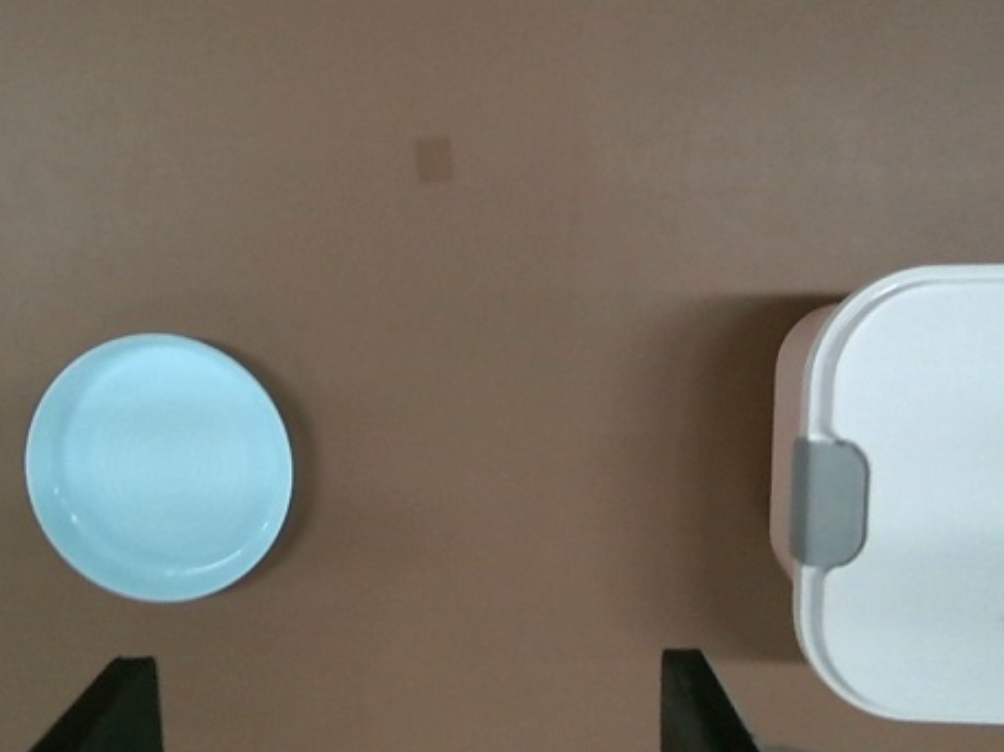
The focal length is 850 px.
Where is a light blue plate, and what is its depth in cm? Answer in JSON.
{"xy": [158, 454], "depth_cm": 59.1}
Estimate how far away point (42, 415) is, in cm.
57.9
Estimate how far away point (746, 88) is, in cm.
55.7
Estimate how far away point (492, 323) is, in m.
0.577
